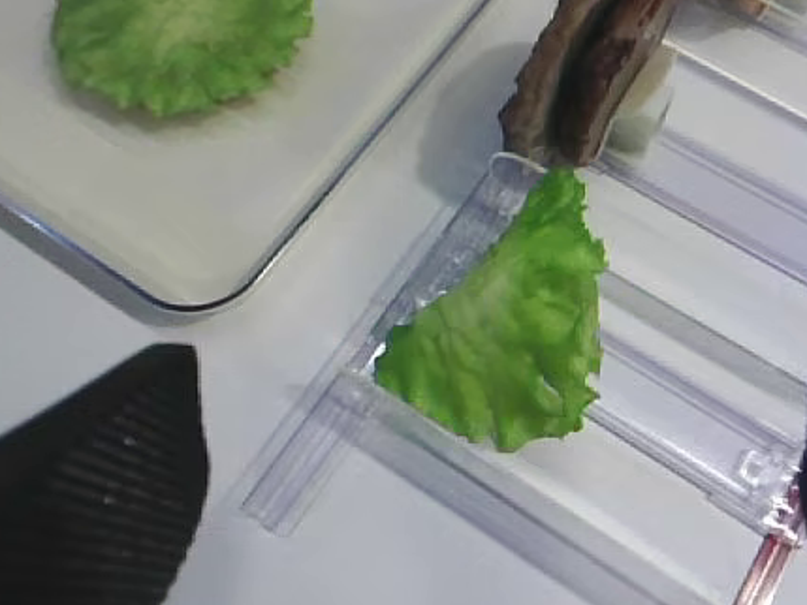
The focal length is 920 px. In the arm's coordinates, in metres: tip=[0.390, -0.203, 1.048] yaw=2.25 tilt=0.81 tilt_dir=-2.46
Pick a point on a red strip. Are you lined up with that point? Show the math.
Red strip: at (759, 589)
Where the gripper would land if lowered vertically: (510, 545)
Offset right in the picture ≈ 0.092 m
Offset up in the picture ≈ -0.015 m
Picture right, in the arm's axes = (cos(yaw), sin(yaw)) = (cos(2.25), sin(2.25)) = (-0.628, 0.778)
Picture up, in the arm's axes = (-sin(yaw), cos(yaw)) = (-0.778, -0.628)
Move = offset right × picture right + offset up × picture up = 0.092 × (-0.628, 0.778) + (-0.015) × (-0.778, -0.628) = (-0.046, 0.081) m
Goal = tip + move = (0.390, -0.203) + (-0.046, 0.081) = (0.344, -0.122) m
Length of the move = √((-0.046)² + 0.081²) = 0.093 m
Lined up (within 0.02 m)? 0.093 ≥ 0.02, so no
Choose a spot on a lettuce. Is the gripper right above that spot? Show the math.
Lettuce: at (499, 357)
Where the gripper would land if lowered vertically: (510, 545)
Offset right in the picture ≈ -0.003 m
Offset up in the picture ≈ 0.058 m
Picture right, in the arm's axes = (cos(yaw), sin(yaw)) = (cos(2.25), sin(2.25)) = (-0.628, 0.778)
Picture up, in the arm's axes = (-sin(yaw), cos(yaw)) = (-0.778, -0.628)
Move = offset right × picture right + offset up × picture up = -0.003 × (-0.628, 0.778) + 0.058 × (-0.778, -0.628) = (-0.043, -0.039) m
Goal = tip + move = (0.390, -0.203) + (-0.043, -0.039) = (0.347, -0.242) m
Length of the move = √((-0.043)² + (-0.039)²) = 0.058 m
Lined up (within 0.02 m)? 0.058 ≥ 0.02, so no
